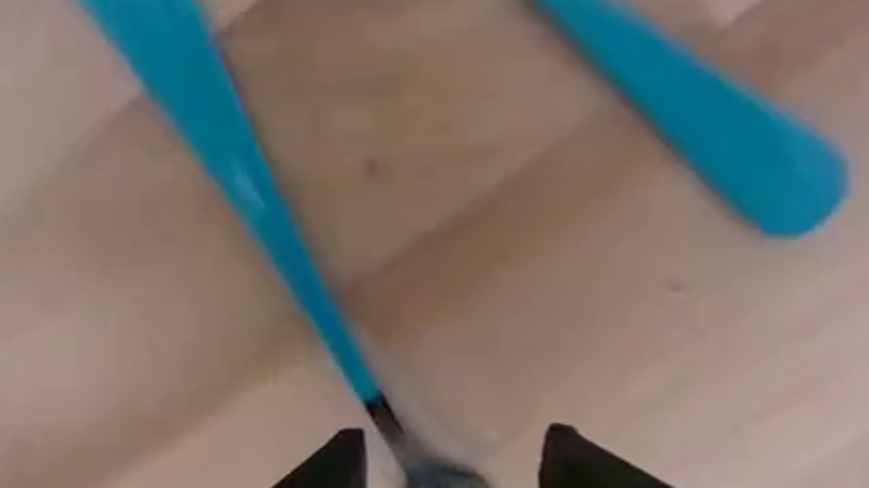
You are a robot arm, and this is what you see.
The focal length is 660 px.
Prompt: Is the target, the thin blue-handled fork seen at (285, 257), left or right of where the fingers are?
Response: left

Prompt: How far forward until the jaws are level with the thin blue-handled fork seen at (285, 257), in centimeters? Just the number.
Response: 1.6

